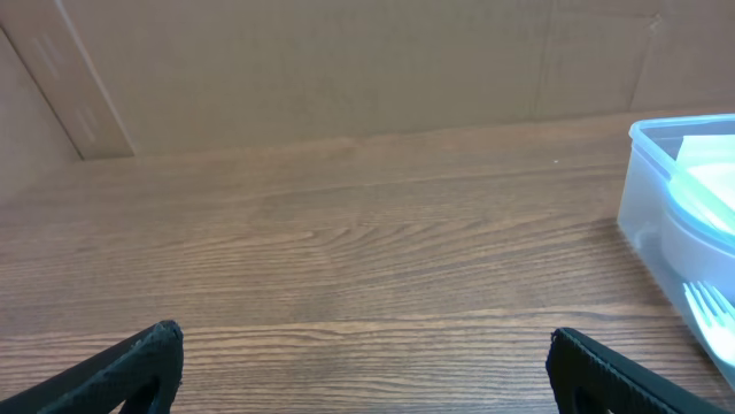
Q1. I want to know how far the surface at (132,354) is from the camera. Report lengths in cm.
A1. I'd estimate 8 cm.

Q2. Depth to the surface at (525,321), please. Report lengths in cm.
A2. It's 28 cm away.

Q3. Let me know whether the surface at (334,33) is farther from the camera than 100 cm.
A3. no

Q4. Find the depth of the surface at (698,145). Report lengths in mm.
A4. The depth is 310 mm.

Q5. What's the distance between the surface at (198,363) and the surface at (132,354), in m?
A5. It's about 0.23 m.

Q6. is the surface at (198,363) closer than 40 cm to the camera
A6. yes

